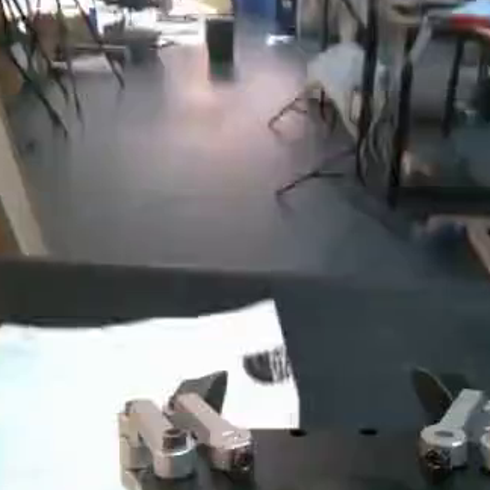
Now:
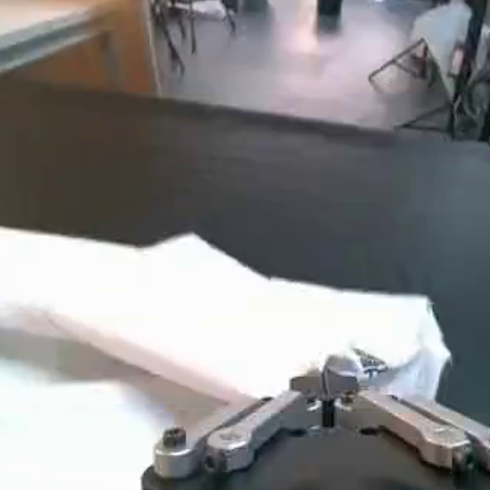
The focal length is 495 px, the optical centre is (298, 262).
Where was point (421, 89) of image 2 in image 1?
[323, 133]
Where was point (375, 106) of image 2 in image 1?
[278, 154]
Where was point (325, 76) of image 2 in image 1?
[224, 126]
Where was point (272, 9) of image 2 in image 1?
[162, 61]
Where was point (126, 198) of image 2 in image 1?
out of view
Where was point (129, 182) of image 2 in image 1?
out of view
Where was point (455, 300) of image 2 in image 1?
out of view
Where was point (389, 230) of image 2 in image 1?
out of view
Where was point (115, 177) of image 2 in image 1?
out of view
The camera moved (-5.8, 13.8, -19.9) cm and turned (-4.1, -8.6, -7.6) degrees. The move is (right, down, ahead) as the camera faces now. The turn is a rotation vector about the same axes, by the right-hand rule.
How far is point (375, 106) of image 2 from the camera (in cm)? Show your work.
In image 1: (278, 154)
Lens distortion: small
With the camera's turn undone = (278, 154) rotated by (4.1, 8.6, 7.6) degrees = (370, 119)
Disparity in y = 119 − 106 = 13 px
Pixels from centre = 119 − 262 = -143 px
Depth = (focal length × move down − pixels from centre × move ahead) ÷ disparity = (495 × 13.8 − (-143) × (-19.9)) ÷ 13 = (6831 − 2845.7) ÷ 13 = 3985.3 ÷ 13 = 306.6 cm
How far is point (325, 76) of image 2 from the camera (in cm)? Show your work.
In image 1: (224, 126)
Lens distortion: small
With the camera's turn undone = (224, 126) rotated by (4.1, 8.6, 7.6) degrees = (319, 85)
Disparity in y = 85 − 76 = 9 px, too small to triangulate
Depth by eye ≈ 344.2 cm
